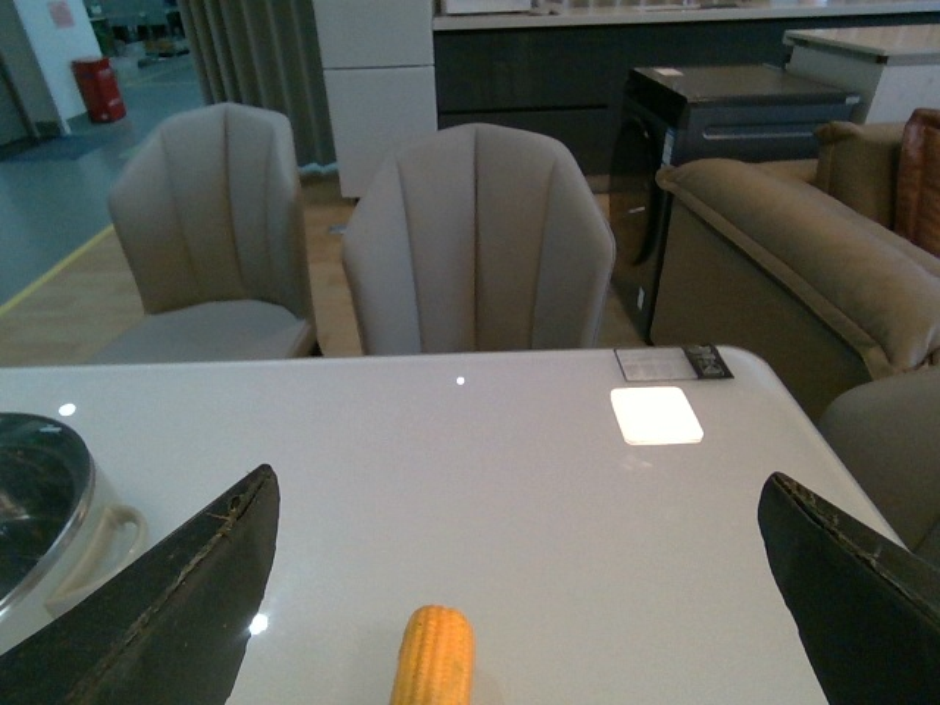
Question: can u tell if the corn is left or right of gripper
Answer: Left.

Question: Along the approach direction, how far is the corn past the fingertips?
Answer: 14.9 cm.

